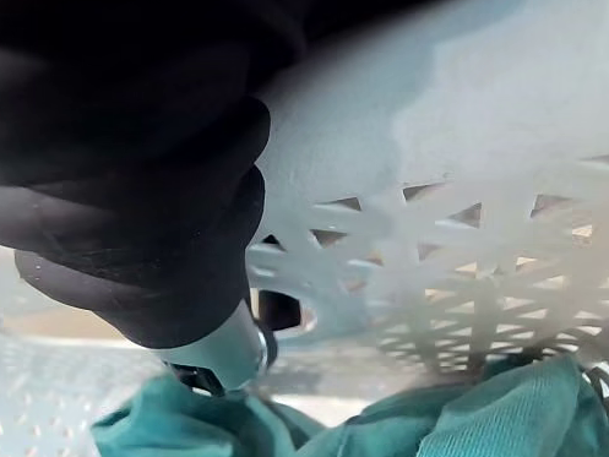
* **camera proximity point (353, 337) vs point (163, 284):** point (163, 284)
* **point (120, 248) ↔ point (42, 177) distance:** 1.4 centimetres
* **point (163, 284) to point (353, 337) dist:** 8.8 centimetres
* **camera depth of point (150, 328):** 7.4 centimetres
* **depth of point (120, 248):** 5.7 centimetres
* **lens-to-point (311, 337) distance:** 13.9 centimetres
